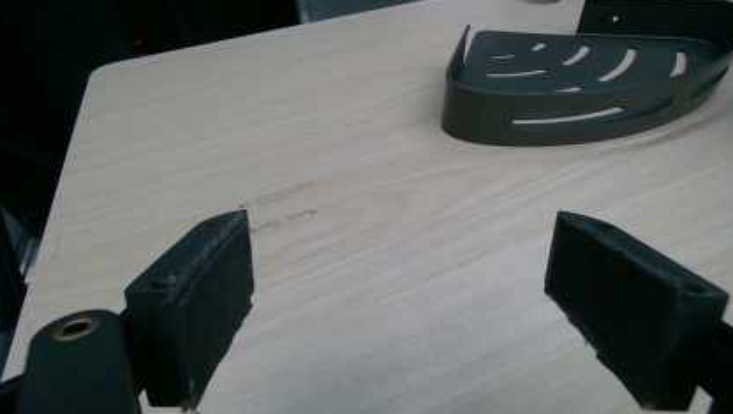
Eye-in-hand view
Operator: Distance from camera to the spot at pixel [633, 60]: does it exceed 71 centimeters? Answer yes or no.
Robot: no
Operator: How far does the spot at pixel [437, 265] lie from the point of view of this shot?
Robot: Around 20.5 centimeters.
Operator: Which of these is closer to the viewer: the spot at pixel [370, 133] or the spot at pixel [263, 358]?
Robot: Pretty sure it's the spot at pixel [263, 358].
Operator: Let me know how far beyond the spot at pixel [279, 122] the spot at pixel [492, 60] sits along the viewing direction.
Robot: Roughly 5.4 centimeters.
Operator: Camera-to-spot at pixel [420, 182] range?
Robot: Approximately 25.4 centimeters.
